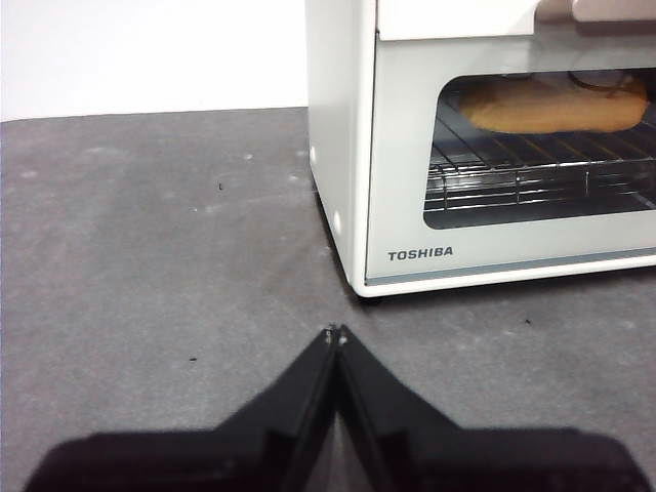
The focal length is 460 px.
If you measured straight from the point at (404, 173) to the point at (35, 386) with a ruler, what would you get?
23.7 cm

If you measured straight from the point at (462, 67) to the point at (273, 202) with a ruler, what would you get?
26.3 cm

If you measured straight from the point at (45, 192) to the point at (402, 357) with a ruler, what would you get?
39.9 cm

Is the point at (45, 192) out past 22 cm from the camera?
yes

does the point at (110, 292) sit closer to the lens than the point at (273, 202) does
yes

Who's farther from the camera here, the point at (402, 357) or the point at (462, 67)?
the point at (402, 357)

